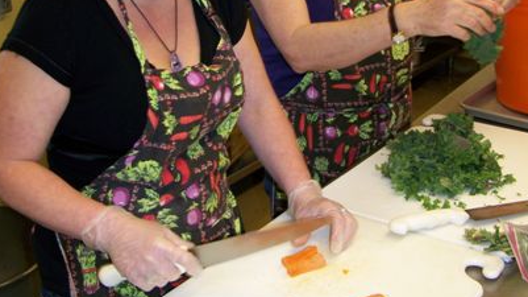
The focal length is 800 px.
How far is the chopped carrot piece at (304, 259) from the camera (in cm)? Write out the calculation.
Endpoints: (285, 270), (322, 253)
Real size ≈ 6.2 cm
Apparent size = sqrt((322 - 285)^2 + (270 - 253)^2) = 41 px
Depth = focal length * real size / apparent size = 800 * 6.2 / 41 = 121.0 cm
